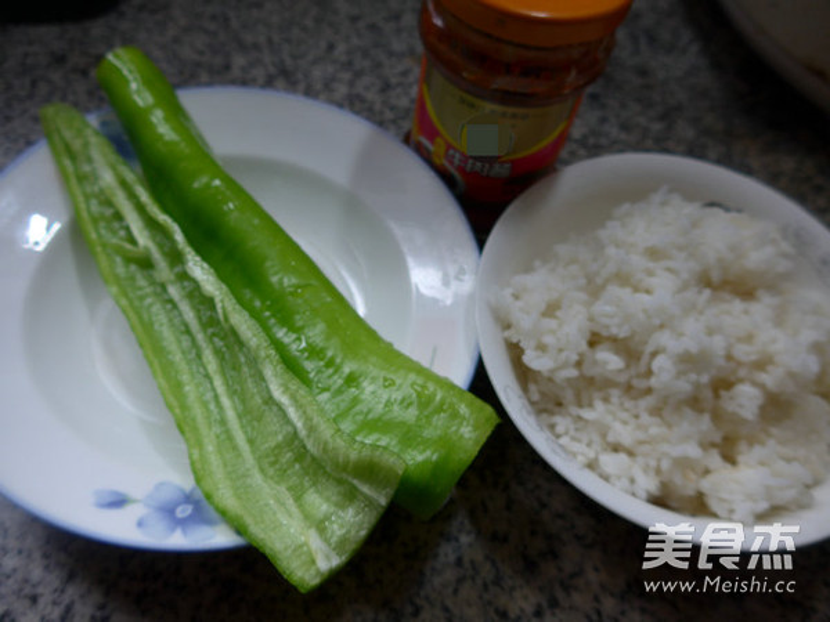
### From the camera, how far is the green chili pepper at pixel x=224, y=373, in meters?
0.305 meters

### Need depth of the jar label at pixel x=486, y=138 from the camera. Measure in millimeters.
333 millimeters

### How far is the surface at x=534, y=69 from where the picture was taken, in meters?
0.309 meters

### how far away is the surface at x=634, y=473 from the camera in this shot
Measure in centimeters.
28.2 centimeters

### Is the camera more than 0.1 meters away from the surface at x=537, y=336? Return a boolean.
true

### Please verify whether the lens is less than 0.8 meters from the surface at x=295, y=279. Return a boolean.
true

